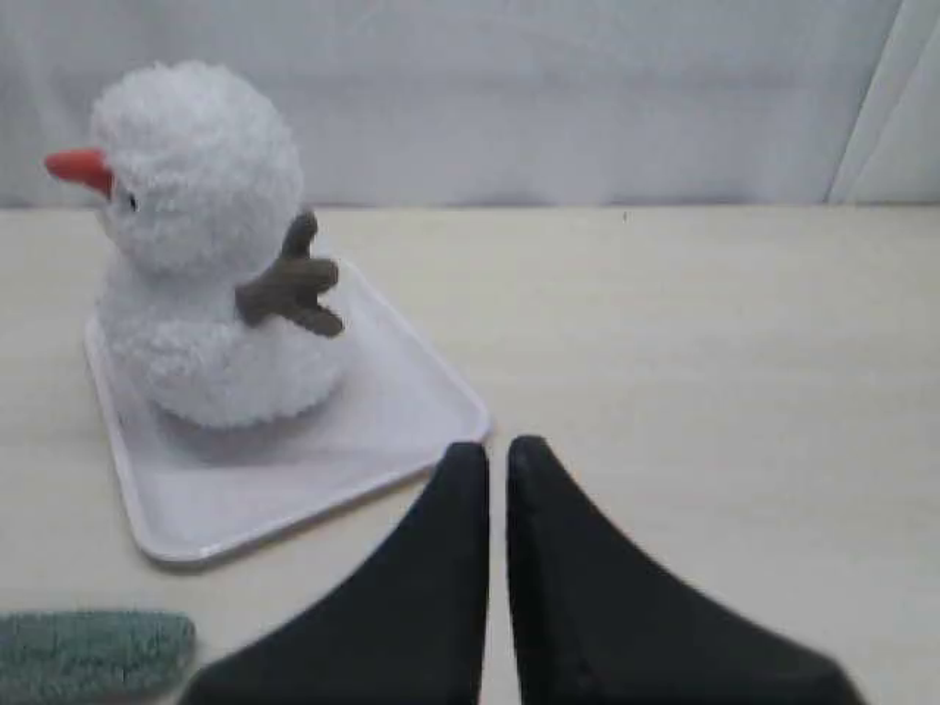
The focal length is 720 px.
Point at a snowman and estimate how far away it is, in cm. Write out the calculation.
Position in the image: (213, 316)
Edges: (143, 69), (258, 421)
Apparent size = sqrt((258 - 143)^2 + (421 - 69)^2) = 370 px
Actual size ≈ 19.0 cm
Depth = focal length * actual size / apparent size = 720 * 19.0 / 370 = 37.0 cm
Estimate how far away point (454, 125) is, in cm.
68.0
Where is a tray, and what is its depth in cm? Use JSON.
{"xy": [203, 492], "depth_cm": 38.4}
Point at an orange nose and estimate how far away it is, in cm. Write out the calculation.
Position in the image: (82, 168)
Edges: (75, 183), (89, 149)
Apparent size = sqrt((89 - 75)^2 + (183 - 149)^2) = 37 px
Actual size ≈ 1.7 cm
Depth = focal length * actual size / apparent size = 720 * 1.7 / 37 = 33.1 cm
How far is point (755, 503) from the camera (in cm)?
38.3
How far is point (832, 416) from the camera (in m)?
0.444
